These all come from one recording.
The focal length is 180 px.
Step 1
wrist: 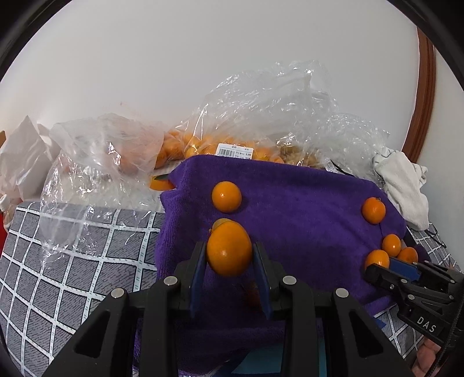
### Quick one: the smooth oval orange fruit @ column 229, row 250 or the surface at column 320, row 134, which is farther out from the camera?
the surface at column 320, row 134

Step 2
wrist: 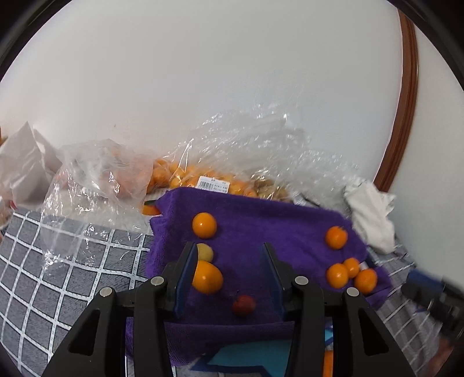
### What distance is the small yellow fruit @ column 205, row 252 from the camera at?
around 0.195m

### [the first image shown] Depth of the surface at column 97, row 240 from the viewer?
around 0.144m

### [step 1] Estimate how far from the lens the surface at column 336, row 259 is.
around 0.163m

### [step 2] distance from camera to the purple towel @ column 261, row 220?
around 0.298m

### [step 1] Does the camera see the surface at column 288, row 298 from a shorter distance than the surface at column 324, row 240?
yes

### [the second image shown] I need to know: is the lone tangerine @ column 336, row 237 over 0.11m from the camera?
yes

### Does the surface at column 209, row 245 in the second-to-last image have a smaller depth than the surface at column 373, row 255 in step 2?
yes

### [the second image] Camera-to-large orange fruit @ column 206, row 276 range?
around 0.160m

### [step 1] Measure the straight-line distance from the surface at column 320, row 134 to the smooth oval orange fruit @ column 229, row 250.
around 0.310m

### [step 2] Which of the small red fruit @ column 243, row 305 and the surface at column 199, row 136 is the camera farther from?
the surface at column 199, row 136

